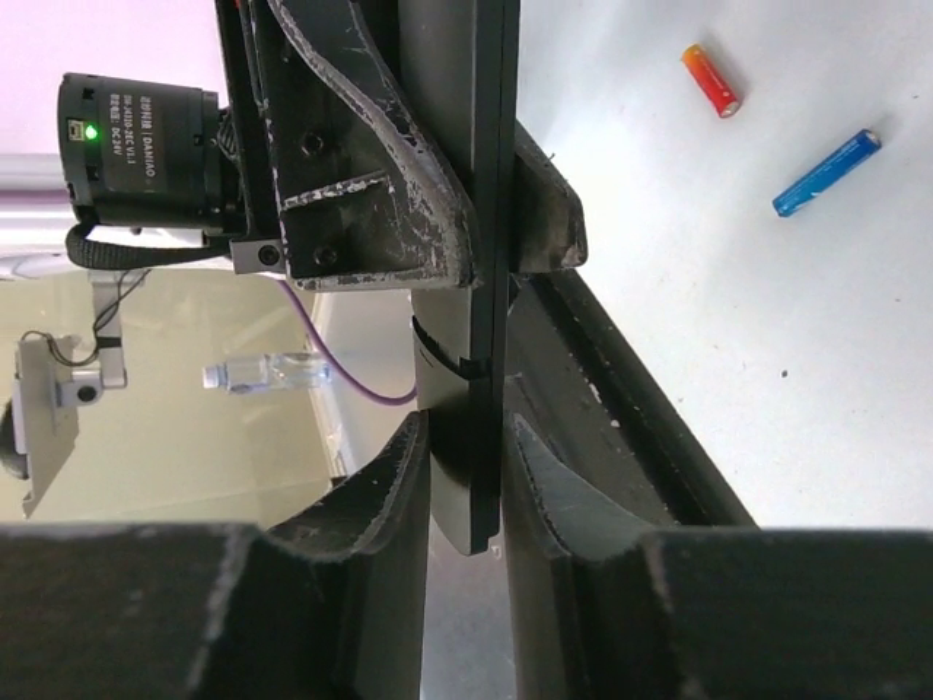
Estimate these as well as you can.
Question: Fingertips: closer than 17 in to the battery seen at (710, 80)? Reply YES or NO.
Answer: YES

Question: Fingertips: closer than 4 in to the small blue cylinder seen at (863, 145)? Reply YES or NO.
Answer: NO

